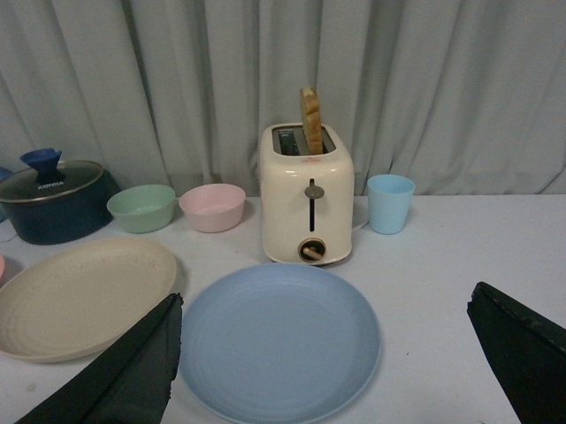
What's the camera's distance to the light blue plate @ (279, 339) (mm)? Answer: 406 mm, roughly.
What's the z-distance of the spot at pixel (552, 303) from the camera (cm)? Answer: It's 45.8 cm away.
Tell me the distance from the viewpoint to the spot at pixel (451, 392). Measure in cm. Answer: The depth is 35.3 cm.
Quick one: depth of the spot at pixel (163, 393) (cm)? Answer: It's 9.0 cm away.
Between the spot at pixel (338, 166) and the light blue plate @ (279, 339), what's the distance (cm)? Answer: Straight line: 22.7 cm.
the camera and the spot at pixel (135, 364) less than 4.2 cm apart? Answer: No.
